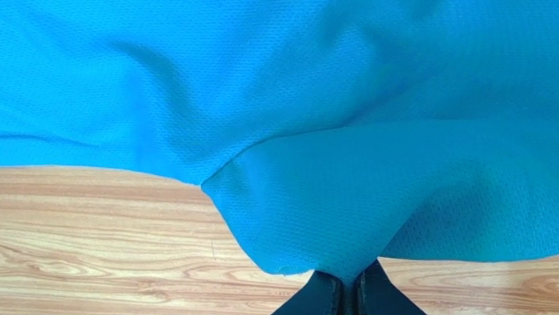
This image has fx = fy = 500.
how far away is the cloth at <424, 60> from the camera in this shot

18.3 cm

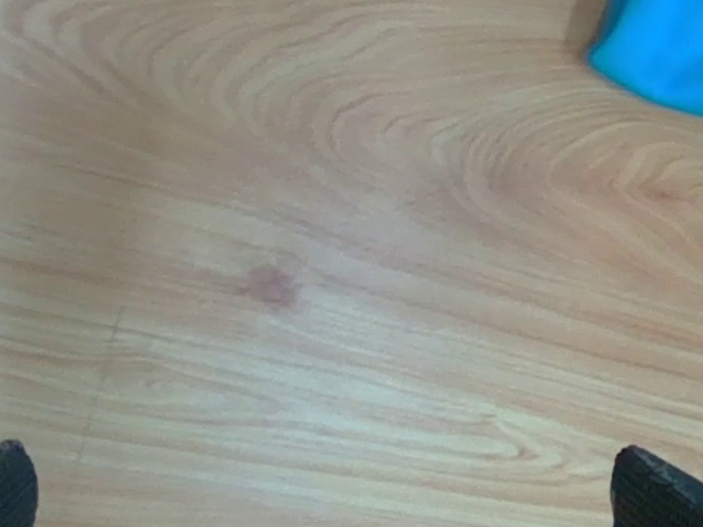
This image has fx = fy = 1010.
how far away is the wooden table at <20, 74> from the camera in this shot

26.1 cm

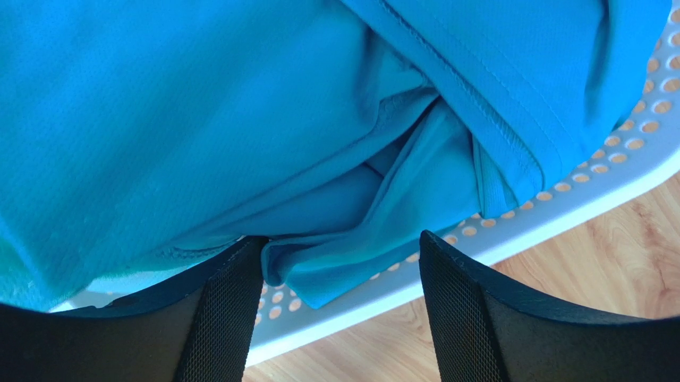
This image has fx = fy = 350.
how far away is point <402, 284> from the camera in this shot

16.8 cm

